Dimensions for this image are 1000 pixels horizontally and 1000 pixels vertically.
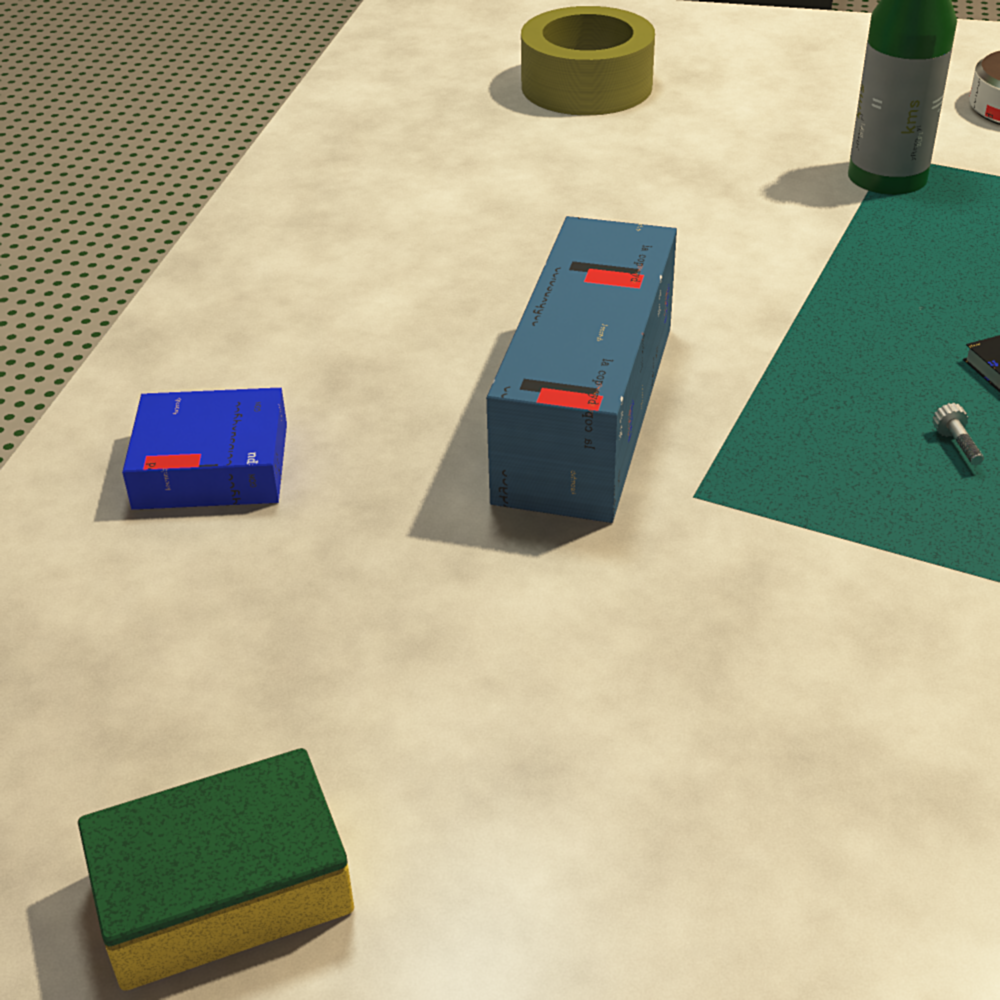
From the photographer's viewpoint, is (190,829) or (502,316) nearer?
(190,829)

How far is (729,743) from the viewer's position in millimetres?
686

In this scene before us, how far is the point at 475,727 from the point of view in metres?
0.696

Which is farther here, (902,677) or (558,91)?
(558,91)

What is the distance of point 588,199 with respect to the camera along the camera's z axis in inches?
42.82

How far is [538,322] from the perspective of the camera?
0.824 meters

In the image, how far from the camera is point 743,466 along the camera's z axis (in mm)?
842

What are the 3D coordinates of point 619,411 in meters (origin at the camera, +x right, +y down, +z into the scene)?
(0.063, -0.047, 0.764)

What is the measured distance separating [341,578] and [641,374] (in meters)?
0.210

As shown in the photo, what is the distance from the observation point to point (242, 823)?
0.608m

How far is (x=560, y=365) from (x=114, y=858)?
352mm

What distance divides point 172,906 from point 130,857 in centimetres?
3.2

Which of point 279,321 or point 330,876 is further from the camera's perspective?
point 279,321

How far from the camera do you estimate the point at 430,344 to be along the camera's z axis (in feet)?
3.101

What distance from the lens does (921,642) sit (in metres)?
0.733

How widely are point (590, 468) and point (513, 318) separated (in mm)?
213

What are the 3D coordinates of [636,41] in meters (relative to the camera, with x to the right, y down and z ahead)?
(0.112, -0.376, 1.189)
